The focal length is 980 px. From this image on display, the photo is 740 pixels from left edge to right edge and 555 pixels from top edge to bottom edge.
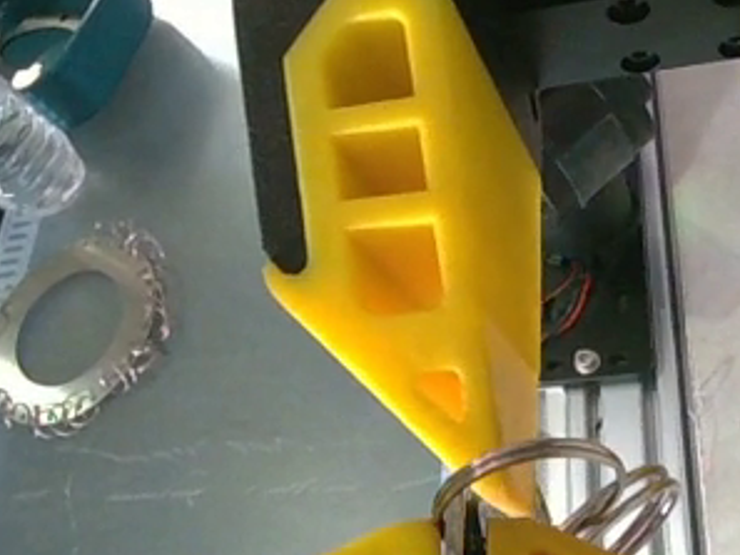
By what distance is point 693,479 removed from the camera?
482 millimetres

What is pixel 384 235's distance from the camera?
111 mm

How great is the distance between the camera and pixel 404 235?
4.36 inches

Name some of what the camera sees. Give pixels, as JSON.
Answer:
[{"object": "wire rings", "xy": [589, 489]}]

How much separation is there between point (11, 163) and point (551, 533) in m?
0.693

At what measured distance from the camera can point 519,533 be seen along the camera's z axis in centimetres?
8.7

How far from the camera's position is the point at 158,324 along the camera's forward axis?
2.176 ft

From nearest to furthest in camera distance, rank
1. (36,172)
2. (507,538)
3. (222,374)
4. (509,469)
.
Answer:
(507,538), (509,469), (222,374), (36,172)

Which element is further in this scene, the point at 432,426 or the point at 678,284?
the point at 678,284

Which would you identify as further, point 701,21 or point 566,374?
point 566,374

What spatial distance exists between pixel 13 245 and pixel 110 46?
0.555 feet

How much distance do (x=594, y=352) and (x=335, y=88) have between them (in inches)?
17.04

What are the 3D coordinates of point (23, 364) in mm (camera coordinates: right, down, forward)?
(-237, 59, 699)

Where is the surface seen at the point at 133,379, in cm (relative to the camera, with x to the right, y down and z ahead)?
(-15.1, 6.5, 65.2)

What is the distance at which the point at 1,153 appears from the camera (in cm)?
70.7

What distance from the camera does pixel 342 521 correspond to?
54.7cm

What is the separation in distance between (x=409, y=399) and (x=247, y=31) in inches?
1.89

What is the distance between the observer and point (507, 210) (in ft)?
0.395
